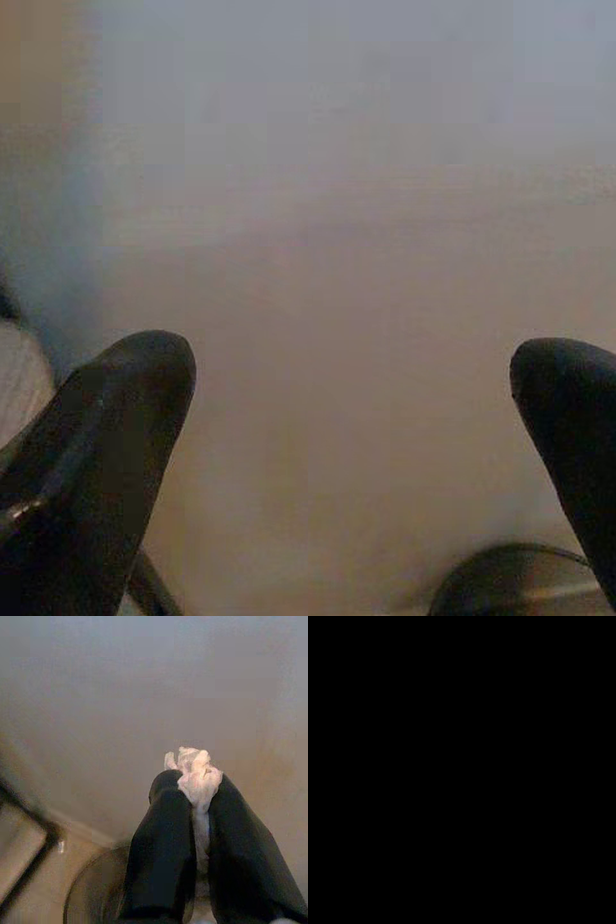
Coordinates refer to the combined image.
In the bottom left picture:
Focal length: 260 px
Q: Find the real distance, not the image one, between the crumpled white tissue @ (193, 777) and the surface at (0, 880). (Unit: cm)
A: 96.6 centimetres
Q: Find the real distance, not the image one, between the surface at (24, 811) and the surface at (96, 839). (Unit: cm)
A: 22.7 centimetres
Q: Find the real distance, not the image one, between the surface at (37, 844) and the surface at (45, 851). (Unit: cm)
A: 3.7 centimetres
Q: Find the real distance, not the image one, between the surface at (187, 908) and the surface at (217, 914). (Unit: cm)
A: 0.8 centimetres
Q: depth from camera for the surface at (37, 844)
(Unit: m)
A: 0.873 metres
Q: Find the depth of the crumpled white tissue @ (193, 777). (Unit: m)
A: 0.074 metres
